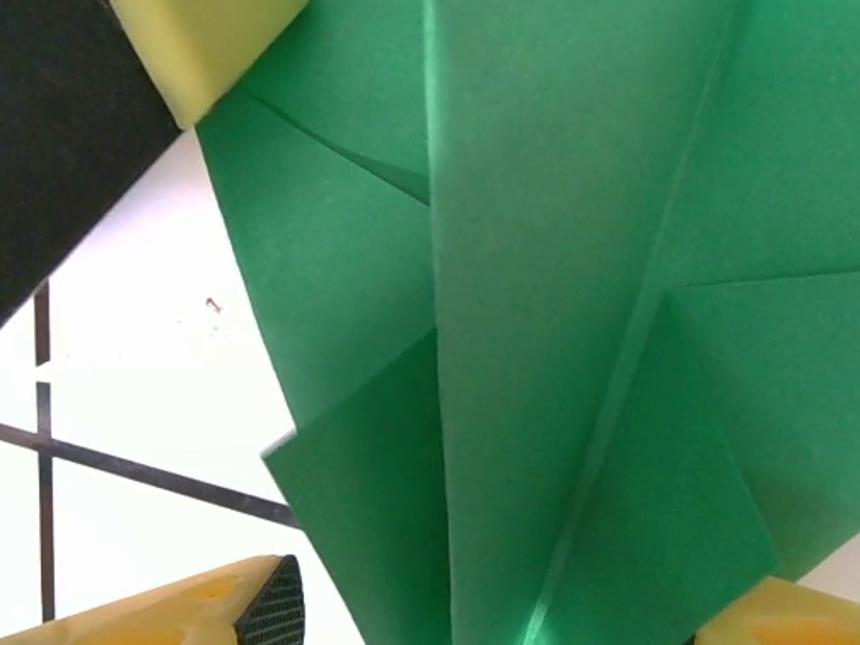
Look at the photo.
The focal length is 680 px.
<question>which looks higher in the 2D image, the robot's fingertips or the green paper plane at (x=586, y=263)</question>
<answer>In the 2D image, the green paper plane at (x=586, y=263) appears higher than the robot's fingertips.</answer>
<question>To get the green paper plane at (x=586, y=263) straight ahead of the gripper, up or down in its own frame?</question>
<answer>Shift up.</answer>
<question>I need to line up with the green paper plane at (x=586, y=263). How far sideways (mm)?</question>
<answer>Probably 16mm to the right.</answer>
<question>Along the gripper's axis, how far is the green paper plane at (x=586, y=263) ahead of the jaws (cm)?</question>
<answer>Approx. 1.5cm.</answer>
